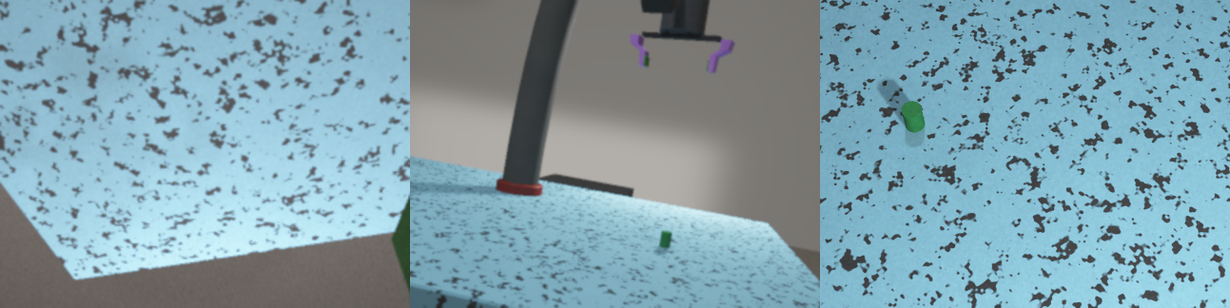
(1) Give the 3D distance separating the surface at (291, 51) and the surface at (203, 225). A rough figure will do.
Solution: 0.20 metres
(2) Can you tell if the surface at (203, 225) is more than 0.8 metres away from the camera?
Solution: no
(3) Nearer to camera: the surface at (253, 42), or the surface at (142, 216)?
Solution: the surface at (253, 42)
